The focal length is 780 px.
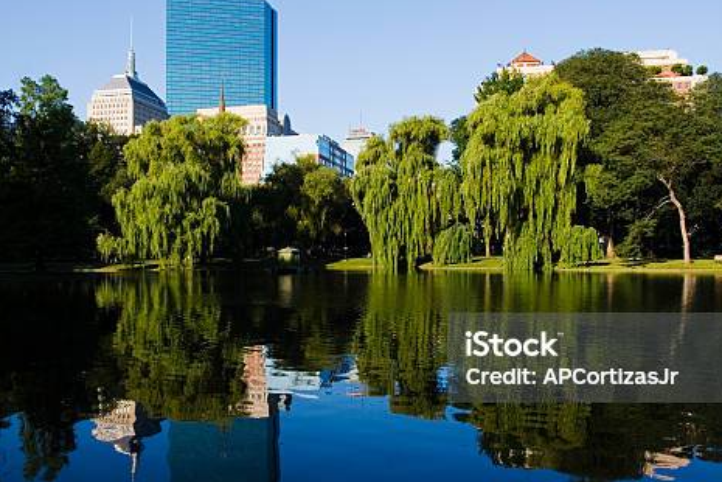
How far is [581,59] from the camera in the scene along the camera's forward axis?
200 feet

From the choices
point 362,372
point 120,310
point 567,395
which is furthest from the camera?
point 120,310

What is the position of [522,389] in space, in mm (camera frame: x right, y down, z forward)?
(2247, 2063, 10790)

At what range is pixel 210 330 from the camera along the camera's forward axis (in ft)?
58.6

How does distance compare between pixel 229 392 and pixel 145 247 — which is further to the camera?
pixel 145 247

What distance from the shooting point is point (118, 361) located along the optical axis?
1337 centimetres

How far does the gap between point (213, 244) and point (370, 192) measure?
11123 millimetres

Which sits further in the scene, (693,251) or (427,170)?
(693,251)

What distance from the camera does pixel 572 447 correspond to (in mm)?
7872

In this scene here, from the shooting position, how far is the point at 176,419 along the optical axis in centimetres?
918

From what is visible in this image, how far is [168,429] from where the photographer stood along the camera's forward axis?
28.4ft

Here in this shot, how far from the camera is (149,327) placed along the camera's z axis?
729 inches

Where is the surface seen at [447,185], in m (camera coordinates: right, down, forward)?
(5.60, -3.54, 50.11)

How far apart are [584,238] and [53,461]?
3888cm

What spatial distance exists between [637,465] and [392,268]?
141 feet

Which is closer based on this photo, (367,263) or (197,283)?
(197,283)

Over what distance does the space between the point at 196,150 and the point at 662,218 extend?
3674 centimetres

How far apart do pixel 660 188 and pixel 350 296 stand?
37.7 m

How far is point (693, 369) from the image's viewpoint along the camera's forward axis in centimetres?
1212

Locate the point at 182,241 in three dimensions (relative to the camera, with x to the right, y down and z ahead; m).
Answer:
(-11.71, 0.05, 51.05)

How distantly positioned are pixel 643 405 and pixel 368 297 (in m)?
17.8

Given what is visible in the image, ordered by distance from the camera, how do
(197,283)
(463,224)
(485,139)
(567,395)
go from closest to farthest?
(567,395)
(197,283)
(485,139)
(463,224)

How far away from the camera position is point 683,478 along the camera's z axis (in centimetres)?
689
